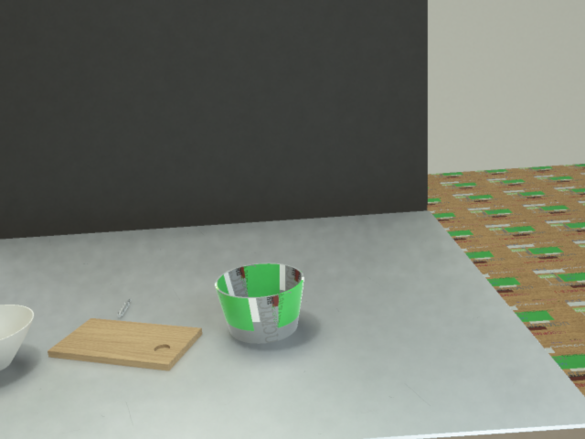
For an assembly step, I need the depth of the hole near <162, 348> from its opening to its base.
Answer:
0.004 meters
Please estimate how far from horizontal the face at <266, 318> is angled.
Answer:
79°
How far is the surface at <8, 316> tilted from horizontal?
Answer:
58°
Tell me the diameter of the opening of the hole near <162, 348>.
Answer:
0.018 meters
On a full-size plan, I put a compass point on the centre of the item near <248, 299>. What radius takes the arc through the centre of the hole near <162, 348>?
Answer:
0.122 meters
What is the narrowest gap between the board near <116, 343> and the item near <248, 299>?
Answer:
0.030 meters
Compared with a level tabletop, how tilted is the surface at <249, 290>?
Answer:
79°
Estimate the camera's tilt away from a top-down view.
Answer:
73°
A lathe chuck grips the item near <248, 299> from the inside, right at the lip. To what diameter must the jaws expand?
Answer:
0.099 meters
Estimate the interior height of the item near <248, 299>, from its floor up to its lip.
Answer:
0.057 meters
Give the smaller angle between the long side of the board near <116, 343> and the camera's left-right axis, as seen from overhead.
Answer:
17°
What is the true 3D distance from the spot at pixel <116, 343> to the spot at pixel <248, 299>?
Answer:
0.164 meters
